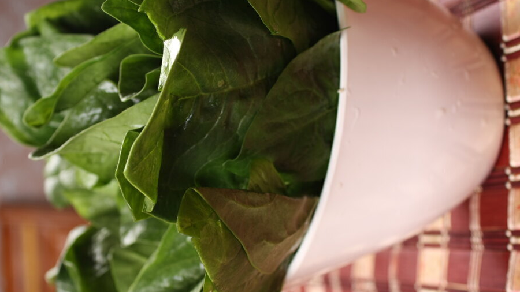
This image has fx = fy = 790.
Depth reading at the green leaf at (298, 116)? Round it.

~17 inches

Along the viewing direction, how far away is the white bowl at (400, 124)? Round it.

~17 inches

